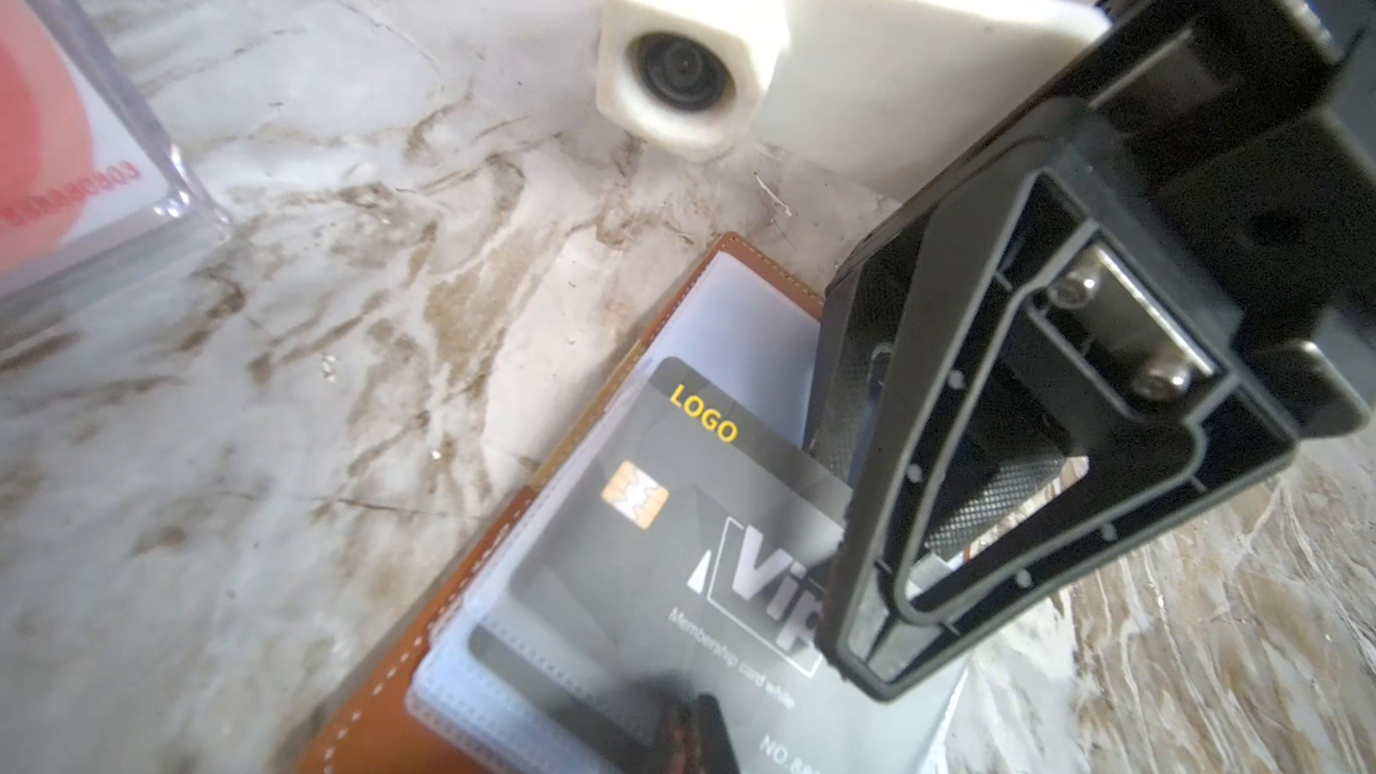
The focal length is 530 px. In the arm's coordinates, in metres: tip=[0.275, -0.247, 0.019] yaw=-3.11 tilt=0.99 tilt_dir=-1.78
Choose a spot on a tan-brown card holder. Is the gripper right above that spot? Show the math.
Tan-brown card holder: at (403, 768)
Spot straight below the gripper: (662, 738)
Error right in the image ≈ -0.045 m
Error up in the image ≈ -0.003 m
Image right, in the arm's axes = (cos(yaw), sin(yaw)) = (cos(-3.11), sin(-3.11)) = (-1.000, -0.032)
Image up, in the arm's axes = (-sin(yaw), cos(yaw)) = (0.032, -1.000)
Move = error right × image right + error up × image up = -0.045 × (-1.000, -0.032) + (-0.003) × (0.032, -1.000) = (0.045, 0.004) m
Target = tip + move = (0.275, -0.247) + (0.045, 0.004) = (0.320, -0.243) m
Distance to move = √(0.045² + 0.004²) = 0.045 m
Lined up (within 0.02 m)? 0.045 ≥ 0.02, so no
